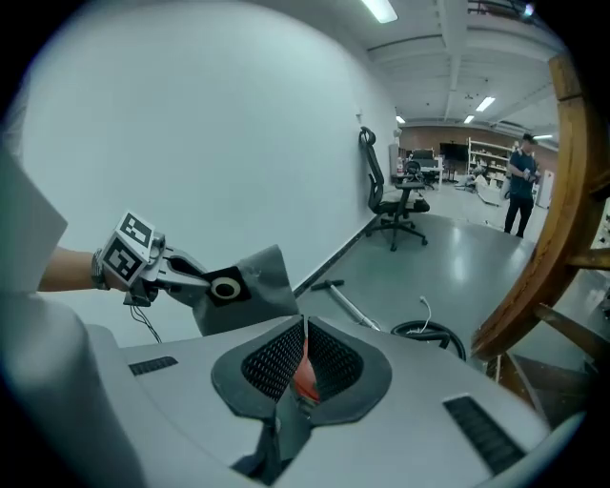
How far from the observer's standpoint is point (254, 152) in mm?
598

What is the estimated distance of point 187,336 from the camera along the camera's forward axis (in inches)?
21.03

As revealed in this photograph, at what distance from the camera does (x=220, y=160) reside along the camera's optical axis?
0.506 m

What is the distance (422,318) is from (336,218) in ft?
3.175

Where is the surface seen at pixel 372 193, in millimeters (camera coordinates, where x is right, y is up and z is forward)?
(661, 520, 1335)

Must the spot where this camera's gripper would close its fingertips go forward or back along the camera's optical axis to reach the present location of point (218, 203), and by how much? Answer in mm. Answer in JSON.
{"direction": "forward", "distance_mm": 448}

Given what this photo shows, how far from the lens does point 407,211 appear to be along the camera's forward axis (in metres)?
1.114

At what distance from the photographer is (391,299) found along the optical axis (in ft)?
2.894

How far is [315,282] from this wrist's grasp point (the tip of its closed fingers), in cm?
108.5

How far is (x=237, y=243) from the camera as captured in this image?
660 mm

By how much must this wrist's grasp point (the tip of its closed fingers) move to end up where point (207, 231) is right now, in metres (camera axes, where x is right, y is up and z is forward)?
(-0.422, 0.114, 0.441)

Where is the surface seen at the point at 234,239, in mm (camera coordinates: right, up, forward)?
(-343, 27, 647)

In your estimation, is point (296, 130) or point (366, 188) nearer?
point (296, 130)

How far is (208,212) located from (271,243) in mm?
367

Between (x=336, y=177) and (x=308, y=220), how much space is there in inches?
17.50

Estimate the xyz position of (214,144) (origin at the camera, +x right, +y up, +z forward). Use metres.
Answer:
(-0.383, 0.422, 0.467)

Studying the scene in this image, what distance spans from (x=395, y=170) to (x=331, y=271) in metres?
1.958

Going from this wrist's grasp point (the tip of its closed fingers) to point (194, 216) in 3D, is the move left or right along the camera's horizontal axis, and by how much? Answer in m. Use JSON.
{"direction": "left", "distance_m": 0.450}

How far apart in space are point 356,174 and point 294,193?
0.789 m

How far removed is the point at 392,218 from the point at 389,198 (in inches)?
19.93

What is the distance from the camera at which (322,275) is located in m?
1.222

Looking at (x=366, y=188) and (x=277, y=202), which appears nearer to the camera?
(x=277, y=202)

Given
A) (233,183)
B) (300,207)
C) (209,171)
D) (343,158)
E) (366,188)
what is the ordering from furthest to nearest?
(366,188)
(343,158)
(300,207)
(233,183)
(209,171)

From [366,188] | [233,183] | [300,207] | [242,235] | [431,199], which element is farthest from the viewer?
[431,199]

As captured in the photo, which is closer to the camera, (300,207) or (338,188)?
(300,207)

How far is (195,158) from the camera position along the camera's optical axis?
435 millimetres

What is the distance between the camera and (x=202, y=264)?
1.833 ft
